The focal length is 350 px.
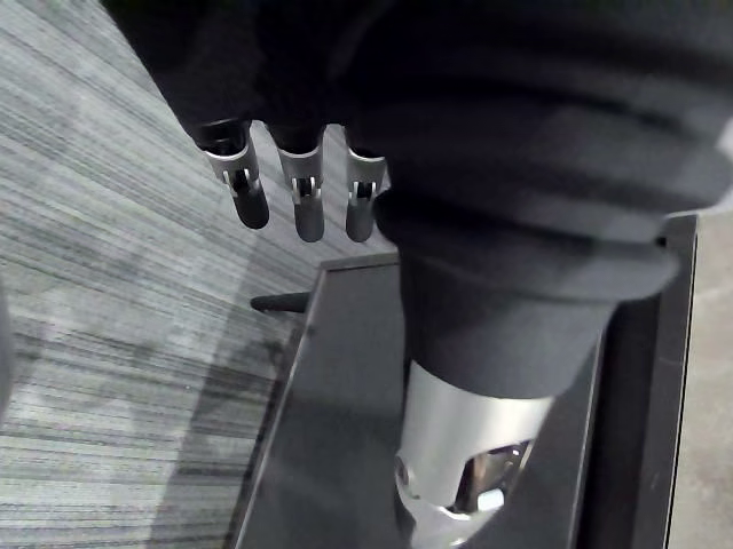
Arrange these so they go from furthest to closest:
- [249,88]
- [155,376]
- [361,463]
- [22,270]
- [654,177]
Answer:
[155,376]
[22,270]
[361,463]
[249,88]
[654,177]

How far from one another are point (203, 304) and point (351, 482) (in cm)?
41.5

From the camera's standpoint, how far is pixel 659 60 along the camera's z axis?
57 mm

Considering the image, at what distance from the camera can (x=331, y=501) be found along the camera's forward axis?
1.096 ft

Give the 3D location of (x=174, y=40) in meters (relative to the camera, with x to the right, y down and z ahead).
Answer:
(-0.041, -0.049, 0.069)

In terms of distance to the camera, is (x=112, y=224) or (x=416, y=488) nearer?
(x=416, y=488)

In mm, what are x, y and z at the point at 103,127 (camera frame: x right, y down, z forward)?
(-395, -228, 497)

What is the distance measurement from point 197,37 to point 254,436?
71.9cm

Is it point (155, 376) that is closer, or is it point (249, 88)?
point (249, 88)

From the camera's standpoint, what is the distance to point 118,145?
51.1 cm

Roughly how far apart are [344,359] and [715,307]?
0.314 metres

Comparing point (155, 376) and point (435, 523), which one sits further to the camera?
point (155, 376)

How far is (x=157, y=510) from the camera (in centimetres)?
55.1

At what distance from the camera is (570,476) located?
0.211 metres

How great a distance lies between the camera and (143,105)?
0.532 metres

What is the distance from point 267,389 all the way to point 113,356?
267mm

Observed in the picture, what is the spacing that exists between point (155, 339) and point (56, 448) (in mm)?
182

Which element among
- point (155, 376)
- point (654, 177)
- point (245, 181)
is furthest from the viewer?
point (155, 376)

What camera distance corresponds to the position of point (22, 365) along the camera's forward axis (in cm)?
43.9

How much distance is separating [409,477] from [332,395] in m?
0.314

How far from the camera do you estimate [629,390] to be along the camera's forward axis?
206 millimetres

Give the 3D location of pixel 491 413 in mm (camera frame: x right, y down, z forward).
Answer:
(22, 25, 66)

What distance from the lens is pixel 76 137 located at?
47.6cm
